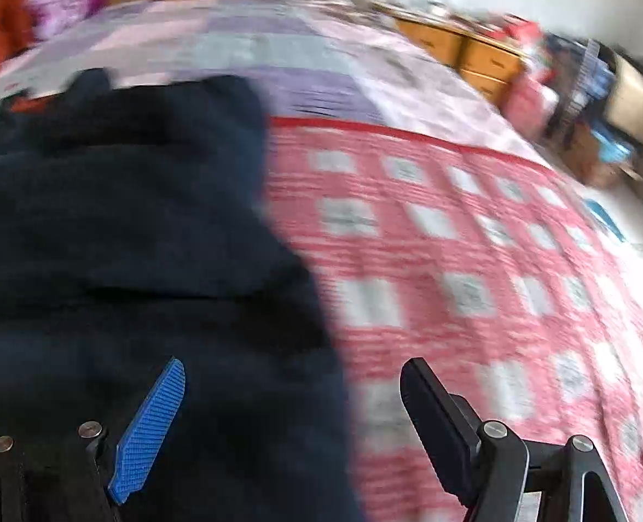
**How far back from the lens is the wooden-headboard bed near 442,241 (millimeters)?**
Estimated at 272 millimeters.

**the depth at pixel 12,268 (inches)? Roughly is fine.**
Maybe 5 inches.

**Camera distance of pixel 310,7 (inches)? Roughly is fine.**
Pixel 310,7 sits about 42 inches away.

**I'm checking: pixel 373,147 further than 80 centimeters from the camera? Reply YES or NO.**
NO

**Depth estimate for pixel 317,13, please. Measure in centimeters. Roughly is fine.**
It's about 98 centimeters away.

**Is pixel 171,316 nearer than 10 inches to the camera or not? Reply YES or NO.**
YES

